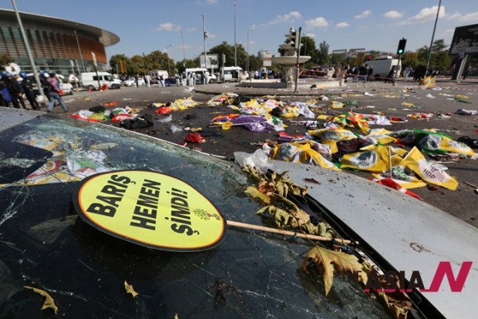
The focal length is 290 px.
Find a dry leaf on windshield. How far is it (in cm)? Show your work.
Pixel: (331, 263)
Edges: (302, 260), (361, 268)
Span in pixels = sqrt((361 - 302)**2 + (268 - 260)**2) = 60 px
True span ~ 11.9 cm
Distance = focal length * true span / span in pixels = 290 * 11.9 / 60 = 57.5 cm
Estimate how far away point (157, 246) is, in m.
0.508
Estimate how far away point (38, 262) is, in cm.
45.6
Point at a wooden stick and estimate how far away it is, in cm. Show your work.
Pixel: (285, 233)
Edges: (227, 220), (356, 243)
Span in pixels = sqrt((356 - 227)**2 + (243 - 220)**2) = 131 px
True span ~ 28.6 cm
Distance = focal length * true span / span in pixels = 290 * 28.6 / 131 = 63.3 cm
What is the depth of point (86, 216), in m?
0.525
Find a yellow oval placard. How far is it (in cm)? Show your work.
Pixel: (150, 210)
Edges: (76, 192), (224, 230)
Span in pixels = sqrt((224 - 76)**2 + (230 - 192)**2) = 153 px
True span ~ 30.6 cm
Distance = focal length * true span / span in pixels = 290 * 30.6 / 153 = 58.0 cm
